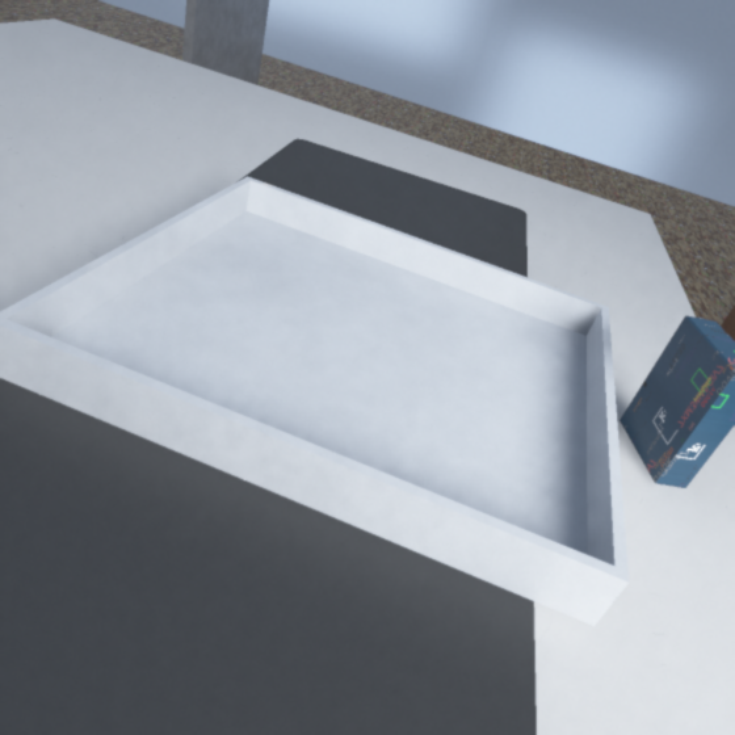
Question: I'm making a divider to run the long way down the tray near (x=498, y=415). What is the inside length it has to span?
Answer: 235 mm

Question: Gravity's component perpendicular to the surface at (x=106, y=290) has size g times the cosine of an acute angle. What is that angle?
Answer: 89°

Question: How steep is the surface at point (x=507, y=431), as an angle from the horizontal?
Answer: 0°

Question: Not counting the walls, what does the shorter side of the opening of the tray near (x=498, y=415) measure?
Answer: 208 mm

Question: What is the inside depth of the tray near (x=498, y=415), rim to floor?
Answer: 21 mm

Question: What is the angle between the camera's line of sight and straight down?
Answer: 56°

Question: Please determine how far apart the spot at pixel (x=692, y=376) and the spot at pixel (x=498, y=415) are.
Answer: 88 mm

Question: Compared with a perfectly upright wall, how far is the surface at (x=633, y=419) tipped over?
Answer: 0°

